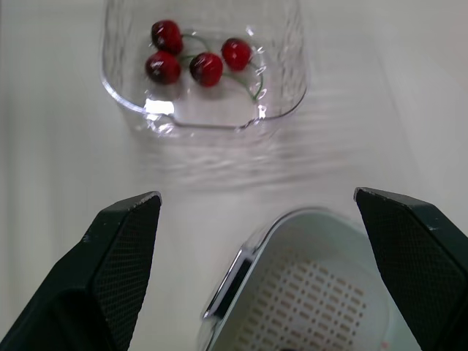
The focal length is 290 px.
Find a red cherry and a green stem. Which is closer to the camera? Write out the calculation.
Red cherry: at (166, 36), depth ≈ 26.3 cm
Green stem: at (200, 39), depth ≈ 29.2 cm
Depths: 26.3 < 29.2
Closer to the camera: red cherry
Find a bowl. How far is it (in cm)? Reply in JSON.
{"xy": [251, 98], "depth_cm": 28.6}
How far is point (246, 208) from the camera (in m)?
0.260
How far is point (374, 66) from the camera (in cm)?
32.6
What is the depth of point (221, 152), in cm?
26.9
